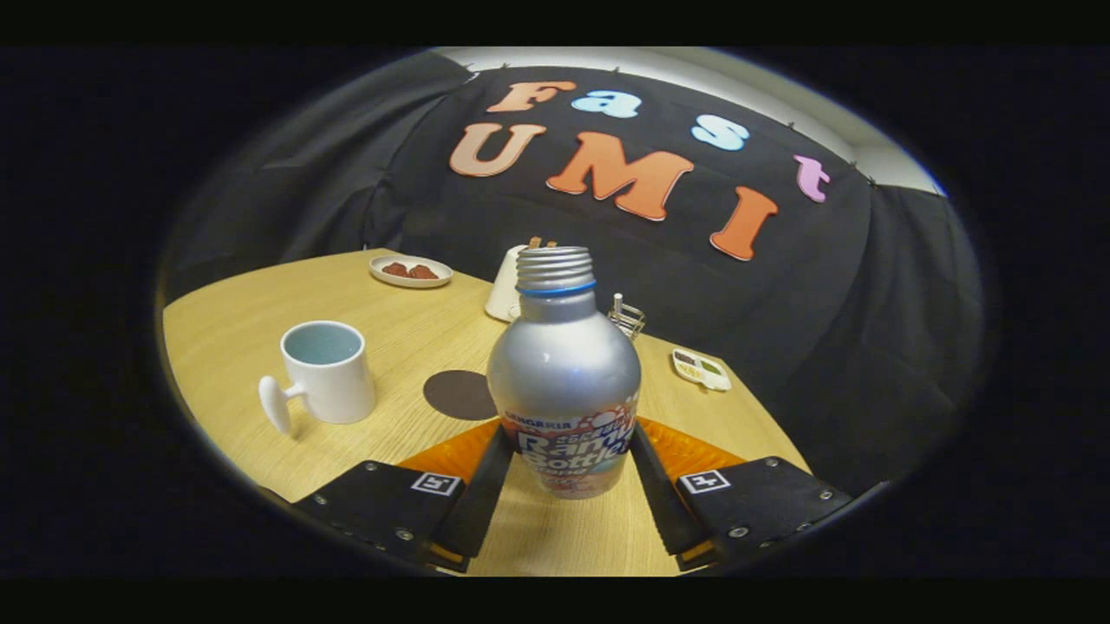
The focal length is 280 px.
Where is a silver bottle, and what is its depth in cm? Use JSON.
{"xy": [564, 373], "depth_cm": 9.5}
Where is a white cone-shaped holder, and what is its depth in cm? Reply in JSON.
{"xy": [505, 295], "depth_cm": 54.4}
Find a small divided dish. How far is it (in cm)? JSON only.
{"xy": [701, 369], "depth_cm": 67.1}
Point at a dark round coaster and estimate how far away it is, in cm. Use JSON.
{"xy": [458, 394], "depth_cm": 30.3}
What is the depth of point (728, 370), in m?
0.798
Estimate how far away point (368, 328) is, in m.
0.351
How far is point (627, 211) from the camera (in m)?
0.748
